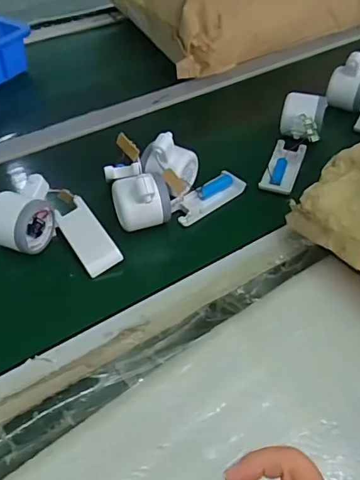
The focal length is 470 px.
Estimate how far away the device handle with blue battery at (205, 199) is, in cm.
56.0
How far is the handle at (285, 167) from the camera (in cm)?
60.0
